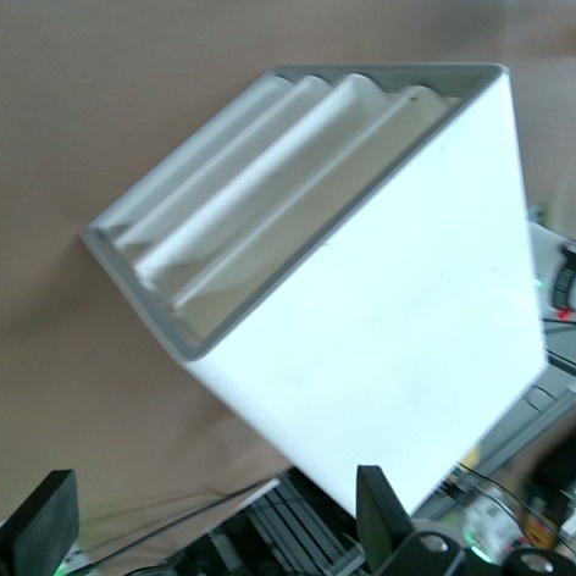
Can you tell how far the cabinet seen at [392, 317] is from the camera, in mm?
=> 337 mm
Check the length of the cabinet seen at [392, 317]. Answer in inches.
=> 16.9 in
